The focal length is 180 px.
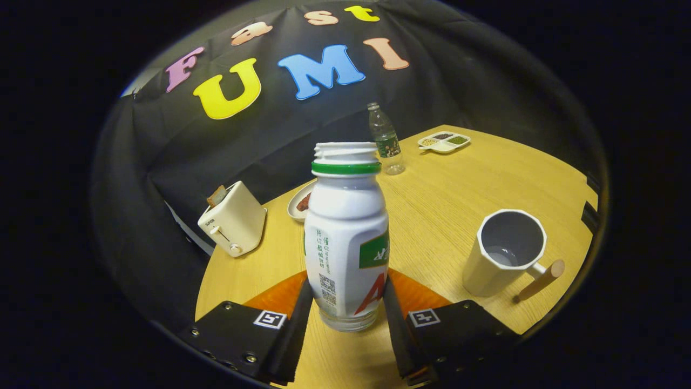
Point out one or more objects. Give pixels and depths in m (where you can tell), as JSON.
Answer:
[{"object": "orange coaster", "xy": [278, 296], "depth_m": 0.091}, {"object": "cream toaster", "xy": [232, 219], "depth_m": 0.345}, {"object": "divided white dish", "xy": [444, 141], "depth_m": 0.558}, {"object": "round wooden table", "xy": [447, 194], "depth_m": 0.334}, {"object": "white cup", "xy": [505, 251]}, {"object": "clear water bottle", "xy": [385, 139]}]

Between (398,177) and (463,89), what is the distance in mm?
867

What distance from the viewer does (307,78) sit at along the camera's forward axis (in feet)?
1.806

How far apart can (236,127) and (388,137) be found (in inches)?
22.84

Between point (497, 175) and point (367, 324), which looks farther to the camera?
point (497, 175)

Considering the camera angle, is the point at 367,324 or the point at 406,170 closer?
the point at 367,324

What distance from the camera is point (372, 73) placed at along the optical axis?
2.033 ft

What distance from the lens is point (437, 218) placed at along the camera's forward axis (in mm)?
291

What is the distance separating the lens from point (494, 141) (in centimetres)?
43.8

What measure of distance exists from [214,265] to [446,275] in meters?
0.589

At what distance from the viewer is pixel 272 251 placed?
37.2cm

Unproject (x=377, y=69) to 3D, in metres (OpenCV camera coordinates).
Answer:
(0.129, -0.732, 0.615)

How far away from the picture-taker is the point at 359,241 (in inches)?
3.38

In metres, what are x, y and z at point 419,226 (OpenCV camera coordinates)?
(0.119, 0.050, 0.289)

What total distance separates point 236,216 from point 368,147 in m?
0.396

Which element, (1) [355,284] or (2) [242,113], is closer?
(1) [355,284]

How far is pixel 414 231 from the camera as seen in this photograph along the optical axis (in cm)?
28.4

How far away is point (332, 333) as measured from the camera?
6.33 inches
